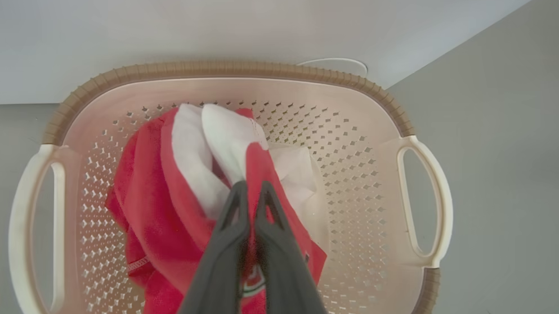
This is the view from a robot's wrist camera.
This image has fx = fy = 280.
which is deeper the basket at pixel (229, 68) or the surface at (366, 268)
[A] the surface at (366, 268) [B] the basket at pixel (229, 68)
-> [A] the surface at (366, 268)
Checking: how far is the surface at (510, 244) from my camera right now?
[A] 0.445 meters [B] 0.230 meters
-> [A] 0.445 meters
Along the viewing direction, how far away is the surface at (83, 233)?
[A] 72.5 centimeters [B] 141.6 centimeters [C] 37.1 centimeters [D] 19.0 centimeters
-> [D] 19.0 centimeters
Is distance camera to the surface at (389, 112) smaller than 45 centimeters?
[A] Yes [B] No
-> [A] Yes
